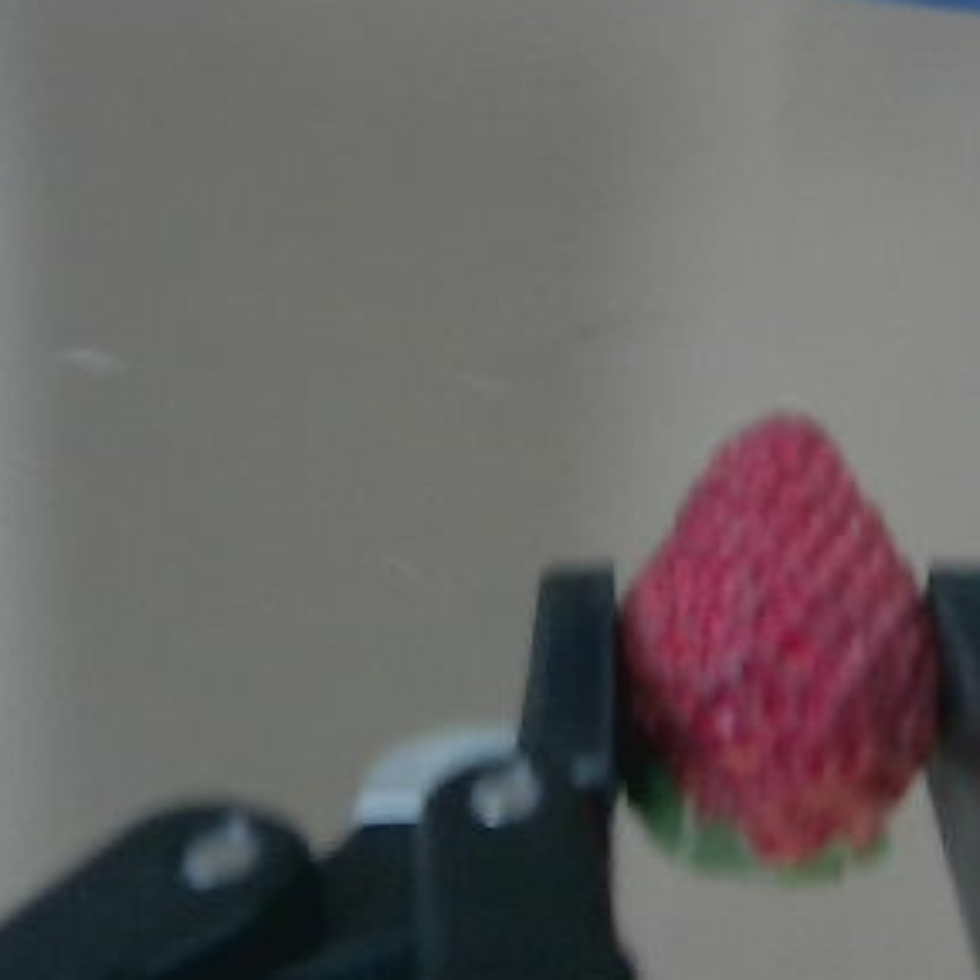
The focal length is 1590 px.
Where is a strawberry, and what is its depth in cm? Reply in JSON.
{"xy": [774, 622], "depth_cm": 13.7}
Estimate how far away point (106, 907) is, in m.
0.101
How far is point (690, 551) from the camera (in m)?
0.144
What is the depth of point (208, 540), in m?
0.247
